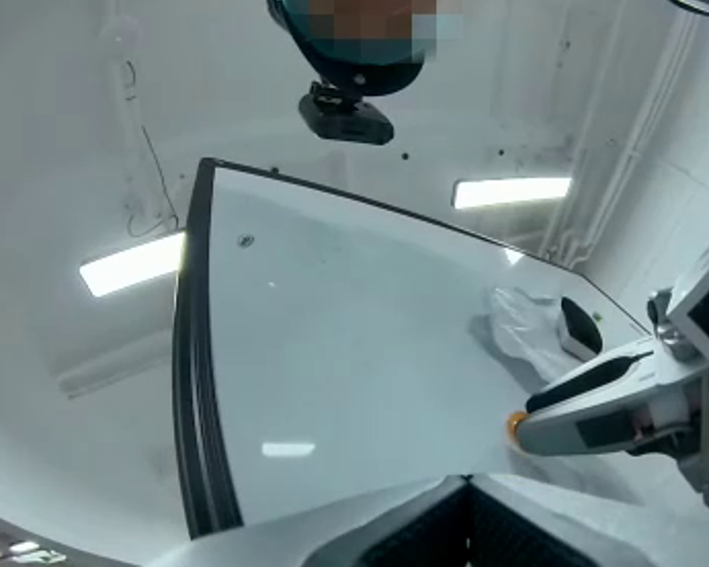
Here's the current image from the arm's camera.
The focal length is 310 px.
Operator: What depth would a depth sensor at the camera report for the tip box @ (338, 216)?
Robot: I can't answer that: there isn't a tip box in the photo.
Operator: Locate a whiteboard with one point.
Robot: (347, 381)
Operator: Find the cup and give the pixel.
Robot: I can't find the cup in this picture.
